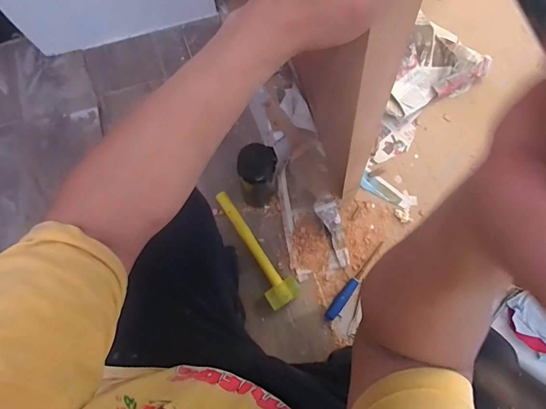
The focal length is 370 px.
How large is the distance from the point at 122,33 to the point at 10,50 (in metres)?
0.332

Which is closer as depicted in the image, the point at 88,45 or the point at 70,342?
the point at 70,342

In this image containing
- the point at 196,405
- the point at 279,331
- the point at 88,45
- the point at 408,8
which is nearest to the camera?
the point at 408,8

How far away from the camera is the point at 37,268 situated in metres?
0.266

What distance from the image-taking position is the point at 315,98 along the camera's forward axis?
36.97 inches

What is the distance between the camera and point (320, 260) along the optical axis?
921 mm

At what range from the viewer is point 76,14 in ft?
3.247

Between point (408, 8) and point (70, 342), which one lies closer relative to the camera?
point (70, 342)

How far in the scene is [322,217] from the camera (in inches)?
35.10

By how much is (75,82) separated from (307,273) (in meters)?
0.857

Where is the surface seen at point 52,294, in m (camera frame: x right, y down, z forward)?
(-0.154, 0.063, 0.256)

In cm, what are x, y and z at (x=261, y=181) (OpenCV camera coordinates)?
(-2.3, -4.6, 73.1)

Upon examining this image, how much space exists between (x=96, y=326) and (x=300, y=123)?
2.626ft

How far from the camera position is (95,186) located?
0.294 meters

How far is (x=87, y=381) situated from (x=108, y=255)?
92 millimetres

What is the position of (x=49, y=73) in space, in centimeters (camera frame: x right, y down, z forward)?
(-64.2, -37.7, 105.7)

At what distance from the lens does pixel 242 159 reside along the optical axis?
72.1 centimetres

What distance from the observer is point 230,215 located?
899mm

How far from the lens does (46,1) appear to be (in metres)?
0.948

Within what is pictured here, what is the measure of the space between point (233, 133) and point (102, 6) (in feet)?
1.603

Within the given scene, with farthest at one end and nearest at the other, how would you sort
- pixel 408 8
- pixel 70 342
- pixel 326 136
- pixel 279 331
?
pixel 326 136 > pixel 279 331 > pixel 408 8 > pixel 70 342

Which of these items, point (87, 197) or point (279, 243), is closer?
point (87, 197)

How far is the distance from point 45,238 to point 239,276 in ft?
2.221
